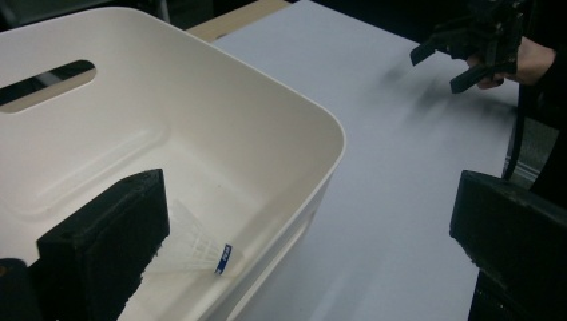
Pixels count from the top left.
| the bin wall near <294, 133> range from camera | 22.8 cm |
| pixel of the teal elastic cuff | can't see any teal elastic cuff |
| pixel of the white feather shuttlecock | <201, 250> |
